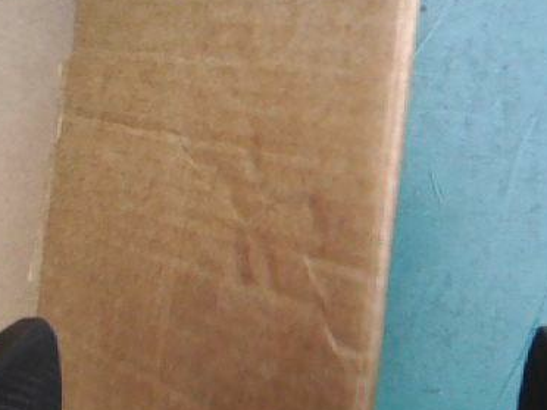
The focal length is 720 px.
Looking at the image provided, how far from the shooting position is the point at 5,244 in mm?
234

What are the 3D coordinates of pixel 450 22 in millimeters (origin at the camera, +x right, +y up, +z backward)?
(55, 56, -223)

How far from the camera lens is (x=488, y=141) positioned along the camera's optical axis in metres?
0.226

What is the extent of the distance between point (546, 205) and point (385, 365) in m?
0.071

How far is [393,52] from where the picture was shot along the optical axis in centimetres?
12.0

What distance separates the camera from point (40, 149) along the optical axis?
0.231 m

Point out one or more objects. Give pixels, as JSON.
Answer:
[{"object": "wall", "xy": [228, 159]}]

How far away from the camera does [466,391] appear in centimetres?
23.3

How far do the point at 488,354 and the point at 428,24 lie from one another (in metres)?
0.106

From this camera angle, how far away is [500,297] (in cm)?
23.0

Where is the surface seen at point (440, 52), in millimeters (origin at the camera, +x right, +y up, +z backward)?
(52, 48, -224)

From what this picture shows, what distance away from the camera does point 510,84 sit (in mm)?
224

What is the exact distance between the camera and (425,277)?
230 millimetres

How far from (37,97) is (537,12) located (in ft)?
0.517

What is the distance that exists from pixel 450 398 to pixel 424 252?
4.8cm
